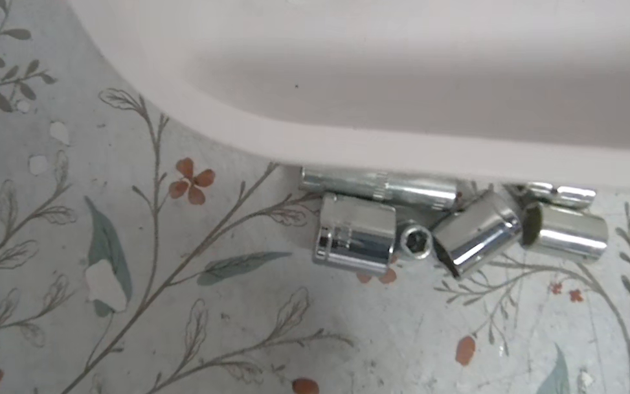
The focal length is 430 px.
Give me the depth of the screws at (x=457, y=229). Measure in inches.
5.2in

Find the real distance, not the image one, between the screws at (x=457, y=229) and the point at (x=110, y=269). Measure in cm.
10.8cm

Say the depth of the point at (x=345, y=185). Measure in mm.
133mm

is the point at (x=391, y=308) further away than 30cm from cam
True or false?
false

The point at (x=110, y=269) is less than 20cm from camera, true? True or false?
true

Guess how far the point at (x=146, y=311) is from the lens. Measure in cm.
13.4cm

